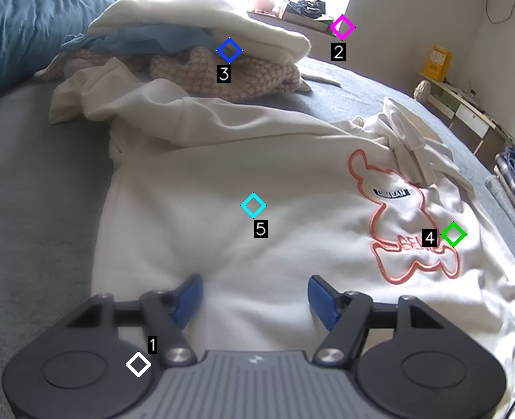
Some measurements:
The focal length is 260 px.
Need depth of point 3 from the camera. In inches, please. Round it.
13 in
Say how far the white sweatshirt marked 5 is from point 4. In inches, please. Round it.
10 in
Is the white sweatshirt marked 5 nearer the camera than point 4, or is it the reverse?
the white sweatshirt marked 5
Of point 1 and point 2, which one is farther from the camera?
point 2
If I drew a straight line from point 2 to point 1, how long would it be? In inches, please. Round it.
77 in
